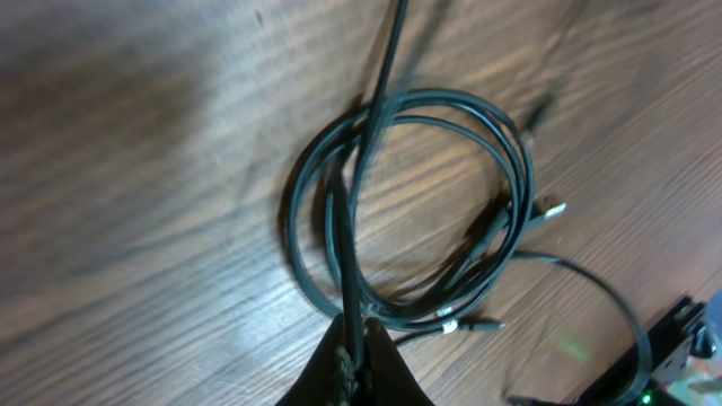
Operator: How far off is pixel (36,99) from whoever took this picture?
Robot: Roughly 10.6 cm.
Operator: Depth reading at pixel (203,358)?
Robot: About 16.0 cm.
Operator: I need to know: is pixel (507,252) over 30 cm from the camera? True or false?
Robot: false
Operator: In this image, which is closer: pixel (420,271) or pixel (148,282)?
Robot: Looks like pixel (148,282).
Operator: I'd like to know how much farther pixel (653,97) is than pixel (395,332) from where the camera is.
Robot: Roughly 5.0 cm farther from the camera.
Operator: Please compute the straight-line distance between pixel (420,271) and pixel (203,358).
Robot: It's about 11.6 cm.
